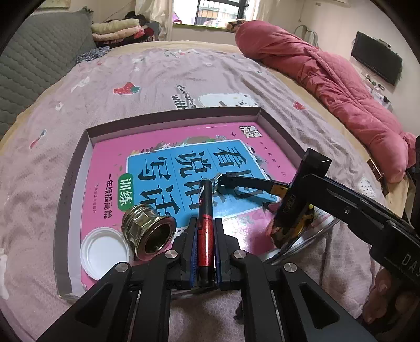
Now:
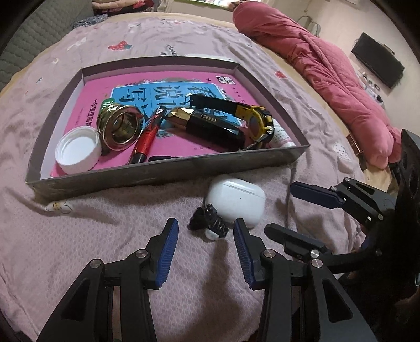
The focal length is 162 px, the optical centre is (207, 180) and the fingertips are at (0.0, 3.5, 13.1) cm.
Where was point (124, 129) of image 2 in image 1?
[156, 240]
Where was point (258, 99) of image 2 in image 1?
[286, 152]
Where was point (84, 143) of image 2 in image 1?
[111, 246]
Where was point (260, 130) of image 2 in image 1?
[301, 217]
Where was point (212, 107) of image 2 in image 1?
[245, 185]
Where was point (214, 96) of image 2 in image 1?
[244, 161]
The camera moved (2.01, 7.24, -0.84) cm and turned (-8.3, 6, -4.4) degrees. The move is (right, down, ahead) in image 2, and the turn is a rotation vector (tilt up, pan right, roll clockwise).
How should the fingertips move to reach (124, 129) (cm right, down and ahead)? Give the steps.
Match in image 1: (156, 240)
Lens distortion: too large to triangulate
Depth by eye ≈ 13.1 cm
Right of the camera ≈ -7.7 cm
Down from the camera ≈ -4.7 cm
From the fingertips = (right, down, depth) - fingertips = (-7.7, -4.7, 13.1) - (0.0, 3.5, 13.1) = (-7.7, -8.2, 0.0) cm
Between the fingers? no
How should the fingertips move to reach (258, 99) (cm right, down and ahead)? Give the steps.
Match in image 1: (286, 152)
Lens distortion: too large to triangulate
Depth by eye ≈ 23.8 cm
Right of the camera ≈ 8.6 cm
Down from the camera ≈ -13.4 cm
From the fingertips = (right, down, depth) - fingertips = (8.6, -13.4, 23.8) - (0.0, 3.5, 13.1) = (8.6, -16.9, 10.7) cm
Between the fingers? no
